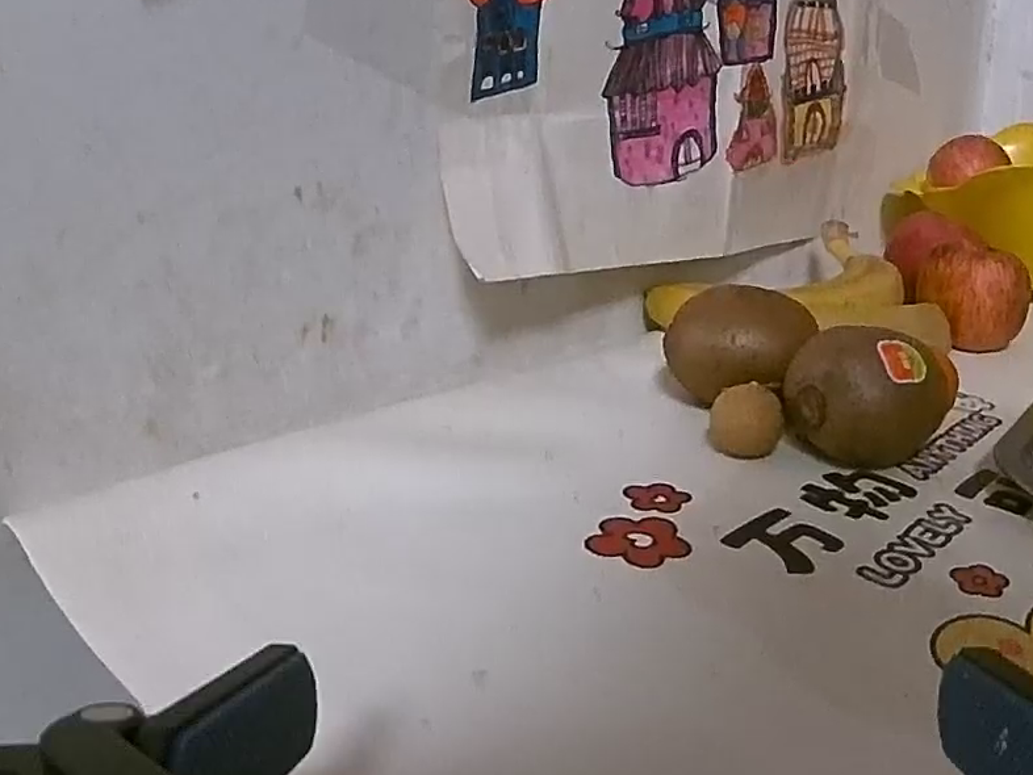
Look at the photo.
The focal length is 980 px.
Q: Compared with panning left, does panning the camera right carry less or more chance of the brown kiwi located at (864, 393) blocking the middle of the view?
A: more
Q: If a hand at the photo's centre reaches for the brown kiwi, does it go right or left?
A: right
